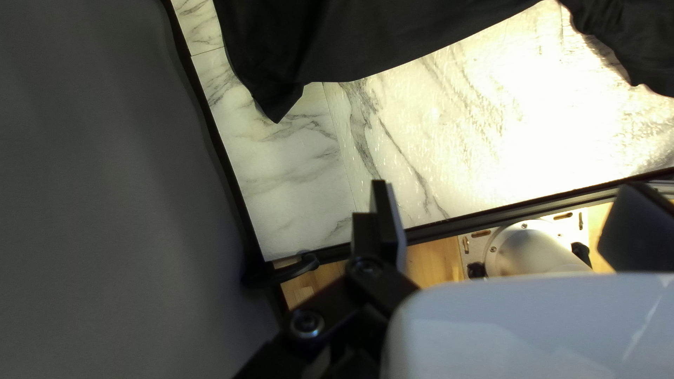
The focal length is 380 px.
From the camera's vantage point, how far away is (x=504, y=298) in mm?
78

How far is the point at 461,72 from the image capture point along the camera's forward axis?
49.7 cm

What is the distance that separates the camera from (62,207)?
29.2 cm

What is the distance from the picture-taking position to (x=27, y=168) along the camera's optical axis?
10.65 inches

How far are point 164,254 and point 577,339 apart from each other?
397 mm

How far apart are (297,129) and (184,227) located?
0.640 ft

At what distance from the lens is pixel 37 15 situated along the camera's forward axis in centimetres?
30.5

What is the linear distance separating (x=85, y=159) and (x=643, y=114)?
25.37 inches

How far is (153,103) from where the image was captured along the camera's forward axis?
0.425 m

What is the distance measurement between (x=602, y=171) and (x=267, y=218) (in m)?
0.477

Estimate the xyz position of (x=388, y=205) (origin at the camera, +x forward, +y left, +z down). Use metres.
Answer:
(0.128, -0.016, 0.002)

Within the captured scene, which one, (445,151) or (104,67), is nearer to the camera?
(104,67)

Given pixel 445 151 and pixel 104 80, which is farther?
pixel 445 151

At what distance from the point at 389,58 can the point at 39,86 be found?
0.362m

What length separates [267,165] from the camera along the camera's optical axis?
21.38 inches

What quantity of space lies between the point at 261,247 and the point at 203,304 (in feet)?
0.492

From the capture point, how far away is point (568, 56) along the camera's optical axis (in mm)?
487

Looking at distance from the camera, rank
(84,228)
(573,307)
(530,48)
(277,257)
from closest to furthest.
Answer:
(573,307) < (84,228) < (530,48) < (277,257)

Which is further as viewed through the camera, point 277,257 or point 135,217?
point 277,257

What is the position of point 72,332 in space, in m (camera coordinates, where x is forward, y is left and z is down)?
(0.280, 0.194, 0.096)

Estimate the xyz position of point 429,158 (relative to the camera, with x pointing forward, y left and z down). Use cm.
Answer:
(53.5, -12.4, -5.9)

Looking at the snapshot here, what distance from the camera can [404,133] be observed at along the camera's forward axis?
525mm

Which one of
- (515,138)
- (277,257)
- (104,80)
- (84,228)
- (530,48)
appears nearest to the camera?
(84,228)
